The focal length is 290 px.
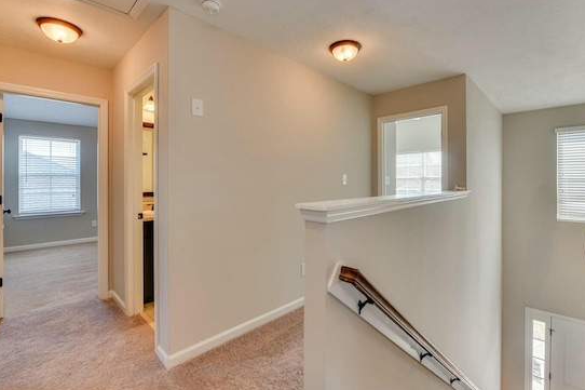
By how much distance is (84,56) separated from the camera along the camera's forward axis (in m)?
2.80

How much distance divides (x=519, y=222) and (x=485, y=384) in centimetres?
246

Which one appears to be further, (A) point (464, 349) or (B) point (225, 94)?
(A) point (464, 349)

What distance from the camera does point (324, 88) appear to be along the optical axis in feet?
10.5

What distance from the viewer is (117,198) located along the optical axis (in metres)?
3.03

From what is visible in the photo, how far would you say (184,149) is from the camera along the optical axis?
2064 millimetres

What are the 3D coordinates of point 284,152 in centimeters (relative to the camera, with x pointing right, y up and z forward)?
(-7, 41, 276)

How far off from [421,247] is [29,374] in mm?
2743

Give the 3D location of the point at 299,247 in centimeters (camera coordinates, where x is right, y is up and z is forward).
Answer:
(8, -53, 290)

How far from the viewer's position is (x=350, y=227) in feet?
4.26

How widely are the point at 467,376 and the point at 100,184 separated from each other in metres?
4.41

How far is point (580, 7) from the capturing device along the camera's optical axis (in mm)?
1802

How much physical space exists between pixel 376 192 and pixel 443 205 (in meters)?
1.56

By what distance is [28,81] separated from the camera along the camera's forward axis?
271 centimetres

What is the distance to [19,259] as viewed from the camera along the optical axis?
4.88 m

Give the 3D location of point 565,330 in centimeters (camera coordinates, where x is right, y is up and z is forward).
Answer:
(413, -204, 416)

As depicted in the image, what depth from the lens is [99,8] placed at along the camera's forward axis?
79.3 inches

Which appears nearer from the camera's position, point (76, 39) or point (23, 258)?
point (76, 39)

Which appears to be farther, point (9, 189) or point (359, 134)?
point (9, 189)

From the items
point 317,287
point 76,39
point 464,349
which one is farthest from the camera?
point 464,349

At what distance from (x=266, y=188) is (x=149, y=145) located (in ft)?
6.21

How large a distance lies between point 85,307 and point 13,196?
167 inches

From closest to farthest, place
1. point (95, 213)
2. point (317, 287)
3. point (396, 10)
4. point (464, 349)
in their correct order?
point (317, 287), point (396, 10), point (464, 349), point (95, 213)
